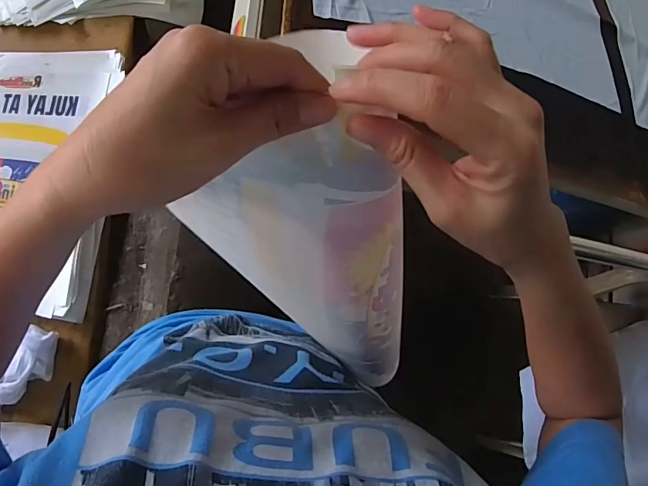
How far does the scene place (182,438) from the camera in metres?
0.232

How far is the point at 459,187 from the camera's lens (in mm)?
209

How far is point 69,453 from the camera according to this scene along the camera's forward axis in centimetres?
20.6

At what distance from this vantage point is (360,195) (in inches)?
9.78

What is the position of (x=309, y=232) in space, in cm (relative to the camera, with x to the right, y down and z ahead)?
(-0.8, -0.6, 27.3)

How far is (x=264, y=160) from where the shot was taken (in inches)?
9.32

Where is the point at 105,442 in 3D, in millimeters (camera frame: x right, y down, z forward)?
(-110, 109, 218)

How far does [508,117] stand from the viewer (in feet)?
0.581

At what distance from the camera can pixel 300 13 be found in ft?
1.801

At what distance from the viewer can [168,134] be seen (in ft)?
0.560

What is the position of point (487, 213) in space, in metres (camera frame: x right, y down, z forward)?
(0.074, -0.012, 0.205)

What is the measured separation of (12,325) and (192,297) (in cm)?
106.4

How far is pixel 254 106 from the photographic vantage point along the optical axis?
194 mm
